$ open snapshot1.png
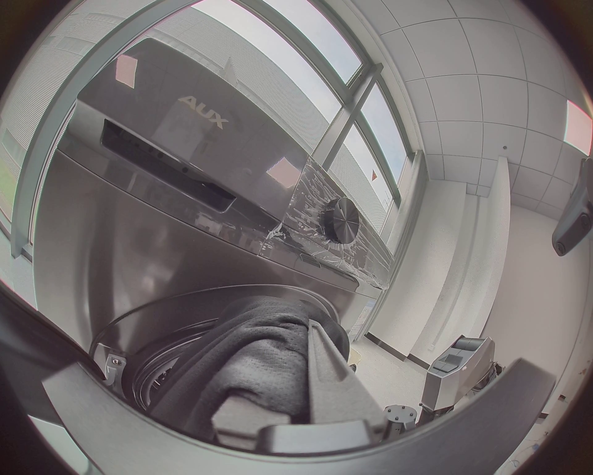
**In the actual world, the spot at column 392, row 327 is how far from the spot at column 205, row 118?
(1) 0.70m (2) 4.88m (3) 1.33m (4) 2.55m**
(4)

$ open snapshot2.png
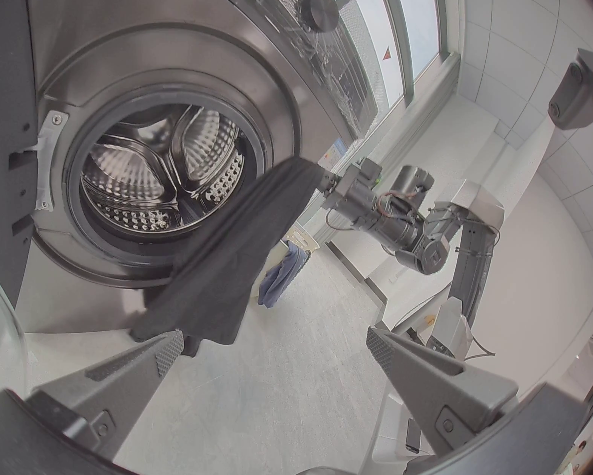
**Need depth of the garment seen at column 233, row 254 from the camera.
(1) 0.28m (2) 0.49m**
(1)

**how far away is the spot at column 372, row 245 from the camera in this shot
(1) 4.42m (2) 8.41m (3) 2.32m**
(3)

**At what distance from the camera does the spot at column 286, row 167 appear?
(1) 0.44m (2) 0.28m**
(2)

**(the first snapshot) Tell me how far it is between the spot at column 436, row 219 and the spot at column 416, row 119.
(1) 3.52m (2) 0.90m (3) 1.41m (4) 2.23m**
(3)

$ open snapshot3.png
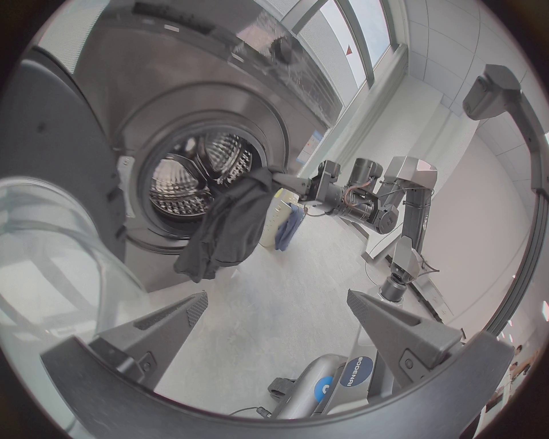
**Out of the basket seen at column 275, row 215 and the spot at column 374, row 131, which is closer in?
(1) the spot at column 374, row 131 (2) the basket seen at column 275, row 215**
(2)

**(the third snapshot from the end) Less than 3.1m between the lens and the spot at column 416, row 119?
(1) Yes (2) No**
(1)

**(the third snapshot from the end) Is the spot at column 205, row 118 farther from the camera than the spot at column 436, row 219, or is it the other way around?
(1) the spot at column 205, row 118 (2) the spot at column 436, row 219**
(2)

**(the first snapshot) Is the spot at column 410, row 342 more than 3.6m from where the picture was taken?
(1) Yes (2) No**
(2)

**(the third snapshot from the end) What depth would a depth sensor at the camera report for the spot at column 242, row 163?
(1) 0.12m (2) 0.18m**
(1)

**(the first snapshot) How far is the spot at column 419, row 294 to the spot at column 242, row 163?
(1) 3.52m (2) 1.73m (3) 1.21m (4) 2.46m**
(4)

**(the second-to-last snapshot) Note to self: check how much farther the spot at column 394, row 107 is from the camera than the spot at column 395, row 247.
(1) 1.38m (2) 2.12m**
(1)

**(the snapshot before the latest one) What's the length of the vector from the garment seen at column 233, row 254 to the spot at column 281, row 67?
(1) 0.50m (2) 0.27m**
(2)

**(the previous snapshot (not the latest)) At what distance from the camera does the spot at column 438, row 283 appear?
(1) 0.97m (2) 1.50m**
(2)

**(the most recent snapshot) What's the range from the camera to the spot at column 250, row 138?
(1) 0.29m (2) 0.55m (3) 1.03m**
(1)

